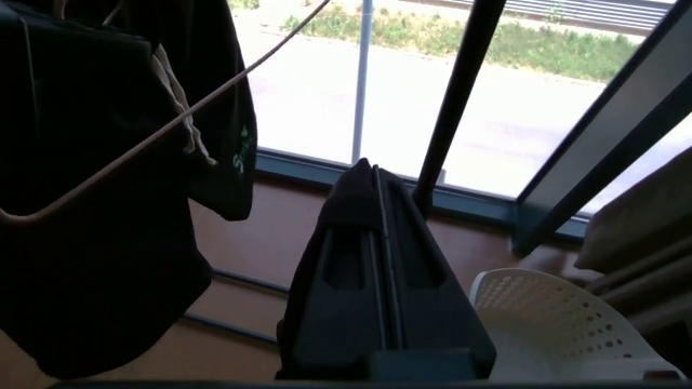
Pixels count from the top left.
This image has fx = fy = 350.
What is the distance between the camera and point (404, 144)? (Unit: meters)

1.39 metres.

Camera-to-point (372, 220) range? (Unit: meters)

0.09 metres.

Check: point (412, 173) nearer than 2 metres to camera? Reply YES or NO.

YES.

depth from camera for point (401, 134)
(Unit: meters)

1.37 metres.

